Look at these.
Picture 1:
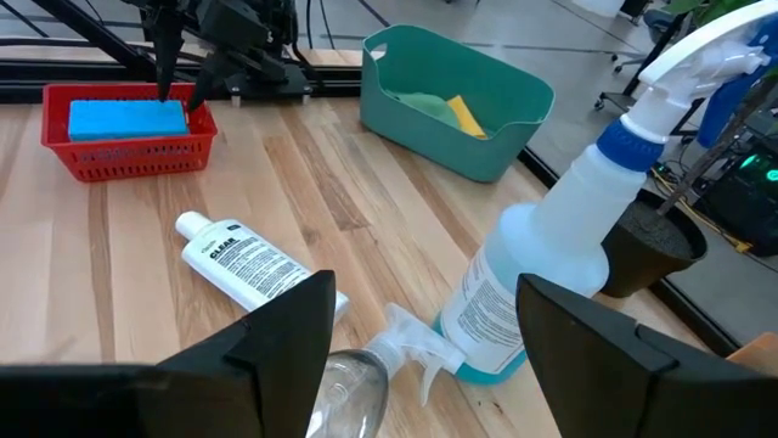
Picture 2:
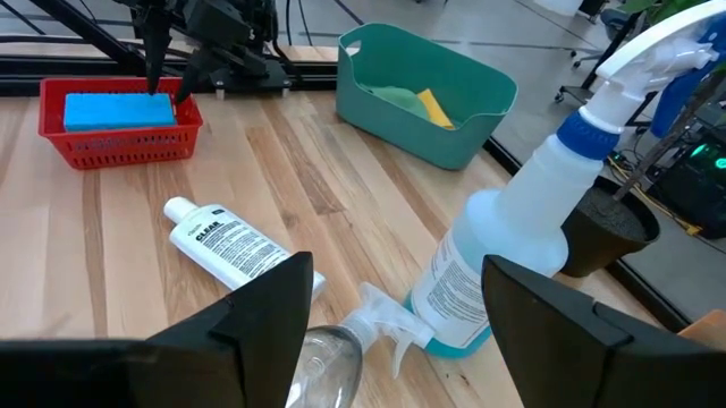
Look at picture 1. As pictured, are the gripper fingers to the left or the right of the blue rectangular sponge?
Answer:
right
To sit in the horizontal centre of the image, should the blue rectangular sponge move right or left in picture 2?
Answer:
right
